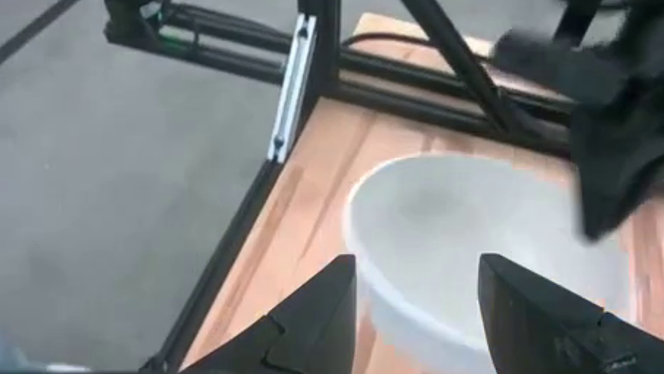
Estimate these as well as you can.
| depth offset pixel [89, 18] relative to the white bowl near [459, 237] | 173.4 cm. |
| estimated 3D distance, pixel [443, 211] to pixel [16, 294] | 138.7 cm. |
| pixel [443, 211] distance from viewpoint | 28.1 cm. |
| pixel [106, 240] range from camera | 141.0 cm. |
| further back: pixel [600, 196] or pixel [16, 294] | Pixel [16, 294]. |
